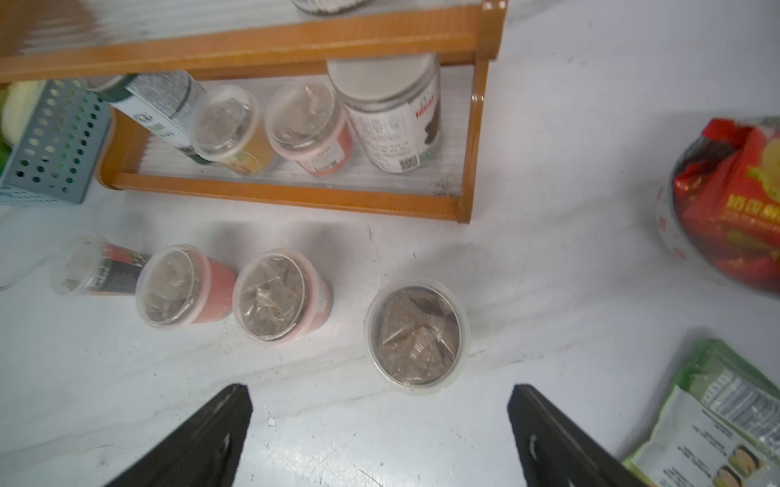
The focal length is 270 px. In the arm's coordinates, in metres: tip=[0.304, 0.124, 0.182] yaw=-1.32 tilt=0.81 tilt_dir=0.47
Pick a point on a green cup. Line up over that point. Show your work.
Green cup: at (418, 340)
Where the gripper would land: (413, 369)
Offset right in the image ≈ 0.004 m
Offset up in the image ≈ 0.017 m
Image right, in the arm's axes = (cos(yaw), sin(yaw)) = (cos(-1.32), sin(-1.32)) = (0.248, -0.969)
Image up, in the arm's axes = (-sin(yaw), cos(yaw)) = (0.969, 0.248)
Move = offset right · image right + offset up · image up = 0.004 · (0.248, -0.969) + 0.017 · (0.969, 0.248) = (0.017, 0.000) m
Target = tip + move = (0.304, 0.124) + (0.017, 0.000) = (0.321, 0.124) m
Distance to move = √(0.017² + 0.000²) = 0.017 m
Lined up before moving (within 0.02 m)? 0.017 < 0.02, so yes
